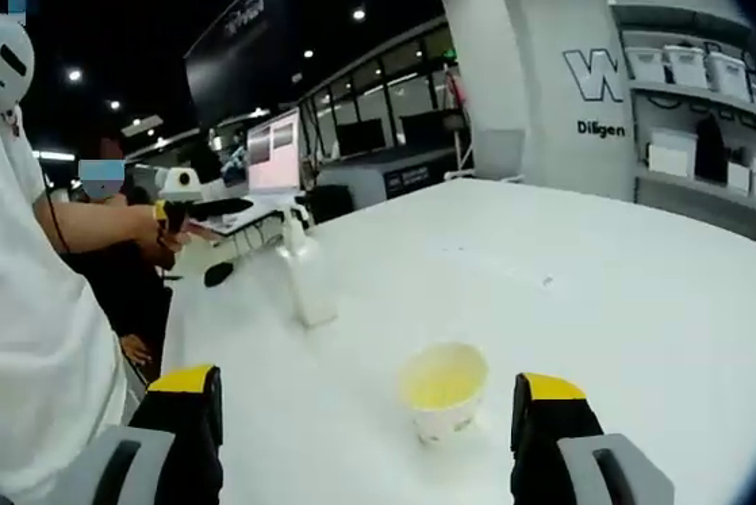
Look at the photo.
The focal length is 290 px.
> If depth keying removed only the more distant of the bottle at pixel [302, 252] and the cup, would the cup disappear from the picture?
no
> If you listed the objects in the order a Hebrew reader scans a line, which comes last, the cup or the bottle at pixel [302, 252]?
the bottle
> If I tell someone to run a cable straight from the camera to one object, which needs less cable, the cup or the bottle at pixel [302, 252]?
the cup
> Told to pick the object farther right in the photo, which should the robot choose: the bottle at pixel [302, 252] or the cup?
the cup
